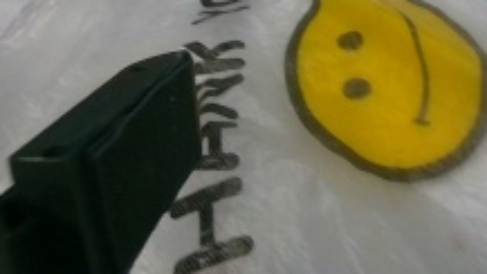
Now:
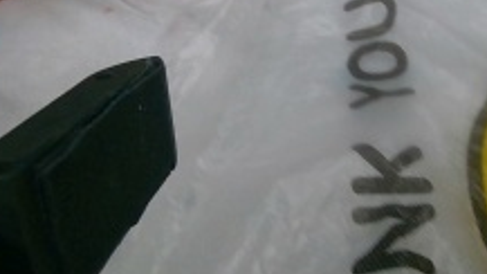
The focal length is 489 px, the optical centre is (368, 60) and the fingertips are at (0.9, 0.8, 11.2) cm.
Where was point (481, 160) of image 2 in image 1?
[298, 47]
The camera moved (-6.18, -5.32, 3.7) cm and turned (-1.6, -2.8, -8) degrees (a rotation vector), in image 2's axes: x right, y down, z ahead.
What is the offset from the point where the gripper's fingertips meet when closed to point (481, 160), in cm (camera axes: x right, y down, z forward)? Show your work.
Match in image 1: (298, 47)
Lens distortion: small
Without the rotation = (298, 47) rotated by (1.6, 2.8, 8) degrees = (326, 26)
Shift in x = 326 - 481 = -155 px
Pixels from centre = 326 - 368 = -42 px
Depth = (focal length · move right - pixels from centre · move ahead) / shift = (489 · (-6.18) - (-42) · 3.7) / (-155) = (-3022.02 - (-155.4)) / (-155) = -2866.62 / (-155) = 18.5 cm
Right of the camera = (x - centre x) · depth / focal length = (481 - 368) · 18.5 / 489 = 4.3 cm
Down from the camera = (y - centre y) · depth / focal length = (160 - 60) · 18.5 / 489 = 3.8 cm
Offset = (right, down, depth) - fingertips = (4.3, 3.8, 18.5) - (0.9, 0.8, 11.2) = (3.4, 3.0, 7.3) cm
Is that point where the fingertips would close? no
